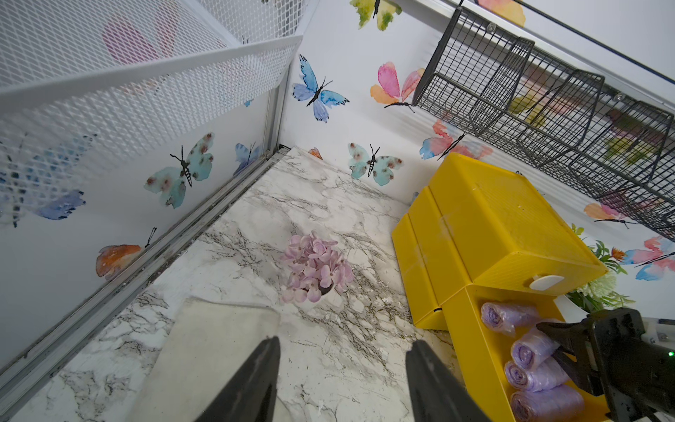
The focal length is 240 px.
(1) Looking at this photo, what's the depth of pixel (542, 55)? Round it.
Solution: 39 cm
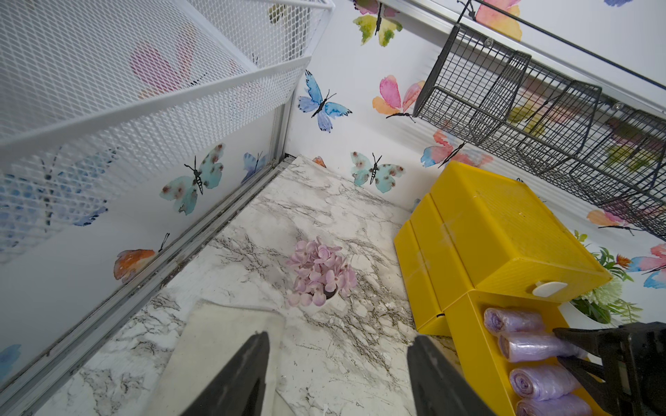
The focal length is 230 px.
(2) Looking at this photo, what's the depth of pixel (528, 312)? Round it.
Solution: 37 cm
